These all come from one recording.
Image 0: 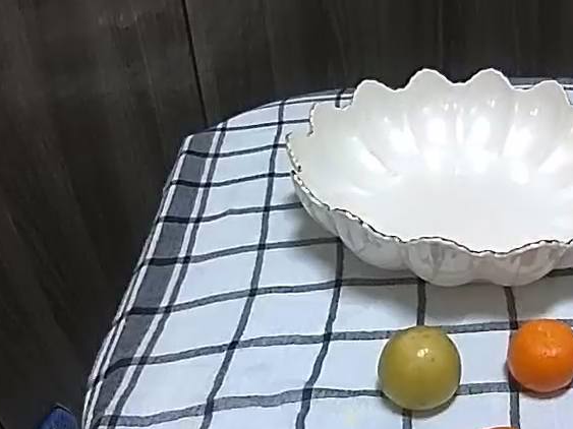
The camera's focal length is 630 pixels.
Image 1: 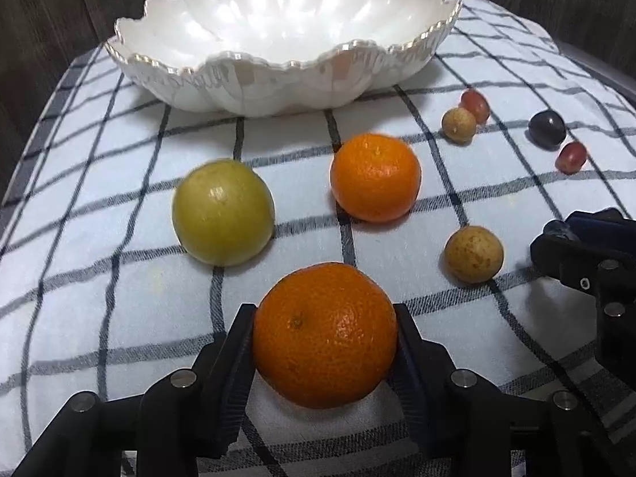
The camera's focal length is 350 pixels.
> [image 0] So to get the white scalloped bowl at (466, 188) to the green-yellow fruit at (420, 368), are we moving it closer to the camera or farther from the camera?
closer
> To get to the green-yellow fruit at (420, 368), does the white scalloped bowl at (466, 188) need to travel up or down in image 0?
down
